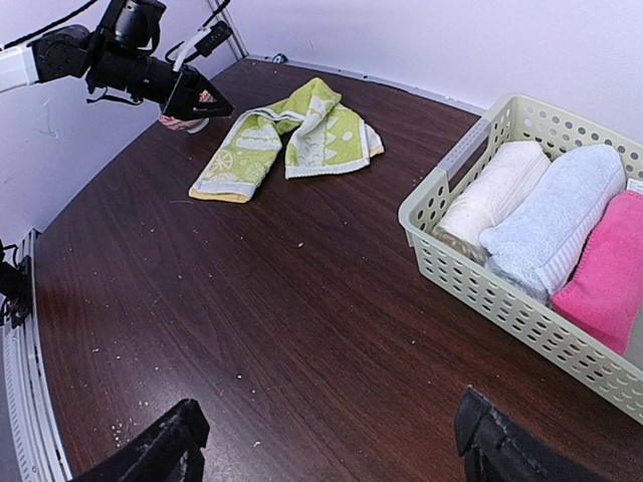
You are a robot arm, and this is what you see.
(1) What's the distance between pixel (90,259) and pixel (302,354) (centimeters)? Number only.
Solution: 42.5
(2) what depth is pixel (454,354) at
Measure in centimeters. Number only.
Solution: 25.4
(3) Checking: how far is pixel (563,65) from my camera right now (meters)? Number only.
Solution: 0.289
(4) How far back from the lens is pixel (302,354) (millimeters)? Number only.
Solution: 293
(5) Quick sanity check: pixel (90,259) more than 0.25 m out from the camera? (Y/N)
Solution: Y
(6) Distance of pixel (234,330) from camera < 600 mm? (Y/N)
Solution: Y
